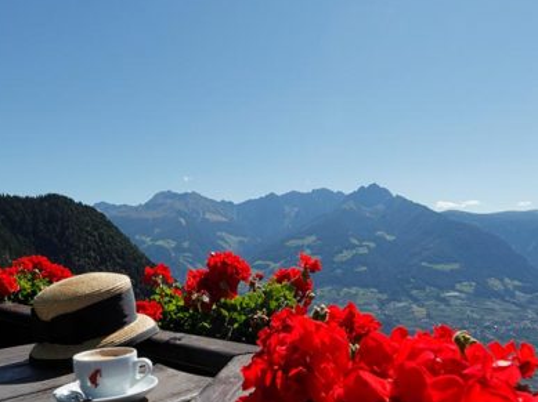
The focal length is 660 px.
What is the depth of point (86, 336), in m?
1.222
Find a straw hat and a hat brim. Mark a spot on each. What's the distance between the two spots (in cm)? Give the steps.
Straw hat: pixel (86, 317), depth ≈ 120.9 cm
Hat brim: pixel (107, 340), depth ≈ 121.9 cm
Gap across the image ≈ 5.7 cm
Depth gap = 121.9 − 120.9 = 1.0 cm
Straight-line distance = √(gap across the image² + depth gap²) = √(5.7² + 1.0²) = 5.8 cm
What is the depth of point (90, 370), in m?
0.956
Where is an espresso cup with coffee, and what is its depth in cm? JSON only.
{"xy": [109, 370], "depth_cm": 96.3}
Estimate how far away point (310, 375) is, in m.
0.562
